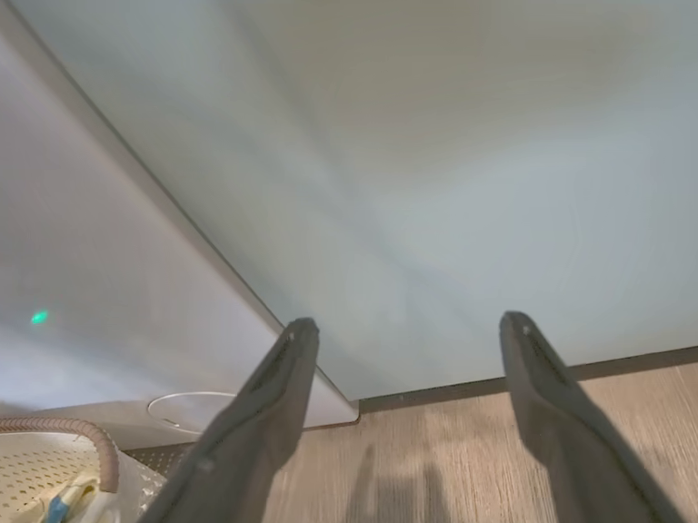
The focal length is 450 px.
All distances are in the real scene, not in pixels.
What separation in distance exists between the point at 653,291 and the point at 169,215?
0.28 metres

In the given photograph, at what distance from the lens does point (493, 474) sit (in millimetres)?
377

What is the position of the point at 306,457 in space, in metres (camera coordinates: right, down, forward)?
(-0.042, 0.199, 0.450)

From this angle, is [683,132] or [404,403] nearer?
[683,132]

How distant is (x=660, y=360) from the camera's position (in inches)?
14.86

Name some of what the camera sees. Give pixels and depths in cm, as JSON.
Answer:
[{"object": "washing machine", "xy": [11, 217], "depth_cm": 21.8}]

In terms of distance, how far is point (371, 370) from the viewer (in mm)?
331

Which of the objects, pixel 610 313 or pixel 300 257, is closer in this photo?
pixel 300 257

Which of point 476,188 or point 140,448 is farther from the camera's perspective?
point 140,448

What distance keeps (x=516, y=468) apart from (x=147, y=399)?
319 millimetres

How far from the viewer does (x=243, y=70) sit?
0.16 metres

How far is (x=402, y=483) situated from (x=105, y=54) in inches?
15.34

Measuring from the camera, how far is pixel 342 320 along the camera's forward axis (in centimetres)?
28.1

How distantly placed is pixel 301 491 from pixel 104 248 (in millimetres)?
312

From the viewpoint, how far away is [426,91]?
15.9cm

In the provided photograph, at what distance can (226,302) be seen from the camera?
26.9cm

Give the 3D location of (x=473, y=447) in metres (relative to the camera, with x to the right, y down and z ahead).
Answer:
(0.116, 0.175, 0.396)

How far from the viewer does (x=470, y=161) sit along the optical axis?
0.18m
